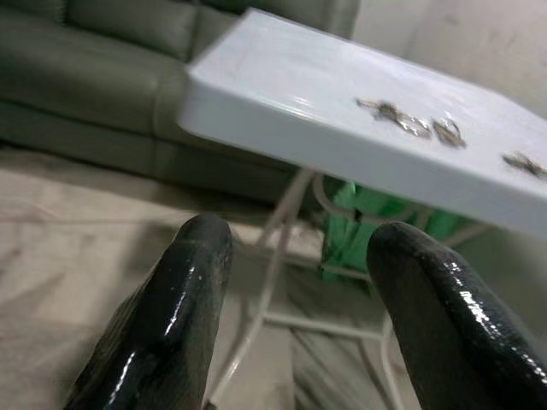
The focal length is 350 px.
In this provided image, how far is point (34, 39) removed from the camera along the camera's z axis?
994mm

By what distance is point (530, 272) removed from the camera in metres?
0.855

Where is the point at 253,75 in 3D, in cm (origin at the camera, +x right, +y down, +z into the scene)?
(-2.5, -12.4, 33.3)

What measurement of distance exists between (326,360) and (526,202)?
2.512ft

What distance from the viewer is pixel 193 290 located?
0.063 meters

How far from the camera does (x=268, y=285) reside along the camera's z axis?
32.33 inches

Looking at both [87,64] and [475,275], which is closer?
[475,275]

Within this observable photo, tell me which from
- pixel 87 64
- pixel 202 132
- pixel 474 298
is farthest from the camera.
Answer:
pixel 87 64

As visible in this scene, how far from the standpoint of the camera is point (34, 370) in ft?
2.494

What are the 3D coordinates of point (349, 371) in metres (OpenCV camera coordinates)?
(0.188, 0.452, 0.933)

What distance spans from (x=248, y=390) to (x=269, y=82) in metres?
0.747

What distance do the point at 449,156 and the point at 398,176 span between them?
6.1 centimetres

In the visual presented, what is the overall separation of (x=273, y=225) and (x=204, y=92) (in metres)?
0.575

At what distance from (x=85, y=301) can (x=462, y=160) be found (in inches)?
35.74

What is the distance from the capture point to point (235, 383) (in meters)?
0.821

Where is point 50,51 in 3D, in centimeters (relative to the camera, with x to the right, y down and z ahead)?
(-65.3, -43.6, 97.2)

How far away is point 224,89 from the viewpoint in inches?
10.16

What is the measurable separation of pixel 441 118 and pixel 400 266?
450 millimetres

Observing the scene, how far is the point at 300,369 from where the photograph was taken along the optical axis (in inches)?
35.27

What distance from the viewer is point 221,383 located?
79.6 cm

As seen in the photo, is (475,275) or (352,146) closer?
(475,275)

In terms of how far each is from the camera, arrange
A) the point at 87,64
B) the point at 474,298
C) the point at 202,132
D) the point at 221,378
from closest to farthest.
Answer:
1. the point at 474,298
2. the point at 202,132
3. the point at 221,378
4. the point at 87,64

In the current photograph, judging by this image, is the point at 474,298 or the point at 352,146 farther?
the point at 352,146
